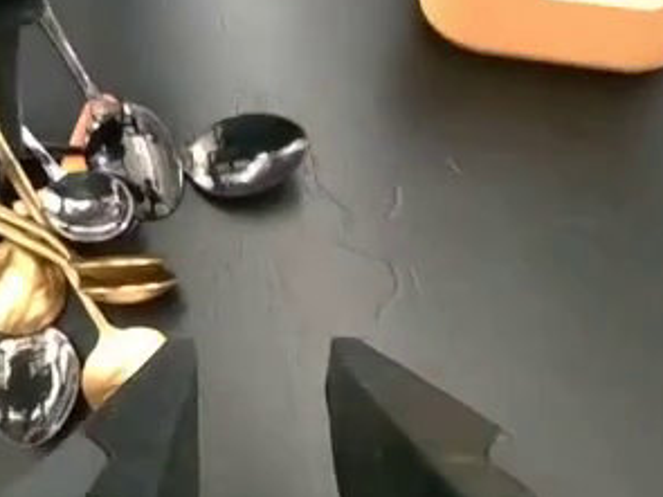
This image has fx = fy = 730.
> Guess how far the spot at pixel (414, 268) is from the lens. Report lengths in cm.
32.5 centimetres
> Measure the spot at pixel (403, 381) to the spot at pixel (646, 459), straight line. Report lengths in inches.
9.7 inches
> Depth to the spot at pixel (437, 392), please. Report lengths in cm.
8.8 centimetres
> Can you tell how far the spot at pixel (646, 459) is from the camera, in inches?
11.9 inches
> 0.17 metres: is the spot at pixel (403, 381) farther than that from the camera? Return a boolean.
False
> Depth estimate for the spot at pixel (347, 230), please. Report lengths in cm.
32.9 centimetres
